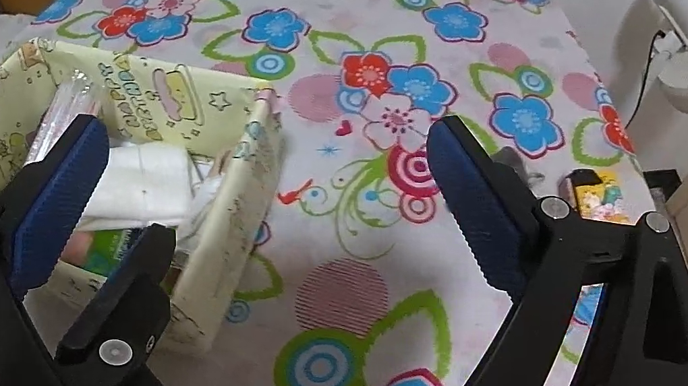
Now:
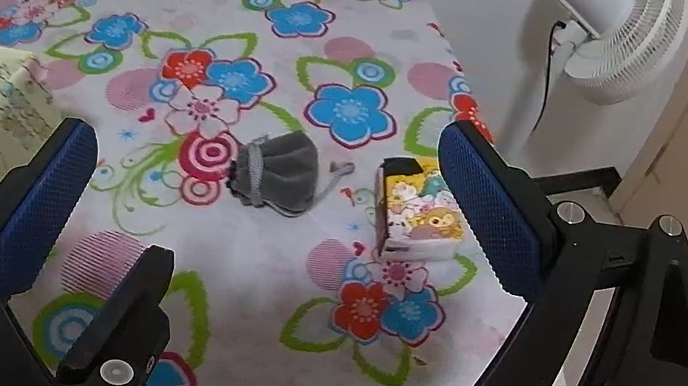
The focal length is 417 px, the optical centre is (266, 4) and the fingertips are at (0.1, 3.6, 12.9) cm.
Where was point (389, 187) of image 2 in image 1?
[580, 197]
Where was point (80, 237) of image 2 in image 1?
[308, 268]
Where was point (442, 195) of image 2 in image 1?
[617, 203]
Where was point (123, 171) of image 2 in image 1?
[335, 192]
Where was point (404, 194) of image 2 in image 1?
[591, 203]
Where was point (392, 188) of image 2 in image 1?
[583, 198]
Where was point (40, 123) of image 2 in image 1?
[271, 156]
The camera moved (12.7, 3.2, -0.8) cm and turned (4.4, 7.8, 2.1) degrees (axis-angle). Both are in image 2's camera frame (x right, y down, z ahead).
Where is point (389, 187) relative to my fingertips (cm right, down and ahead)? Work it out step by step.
Match in image 1: (580, 197)
Lens distortion: too large to triangulate
Estimated depth ≈ 24.7 cm
Right of the camera ≈ 8.1 cm
Down from the camera ≈ 12.1 cm
From the fingertips = (right, down, depth) - fingertips = (8.1, 12.1, 24.7) - (0.1, 3.6, 12.9) = (8.0, 8.5, 11.8) cm
Between the fingers? no
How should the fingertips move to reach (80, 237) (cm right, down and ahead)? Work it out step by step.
Match in image 1: (308, 268)
Lens distortion: too large to triangulate
Estimated depth ≈ 22.6 cm
Right of the camera ≈ -12.4 cm
Down from the camera ≈ 15.5 cm
From the fingertips = (right, down, depth) - fingertips = (-12.4, 15.5, 22.6) - (0.1, 3.6, 12.9) = (-12.5, 11.9, 9.7) cm
Between the fingers? no
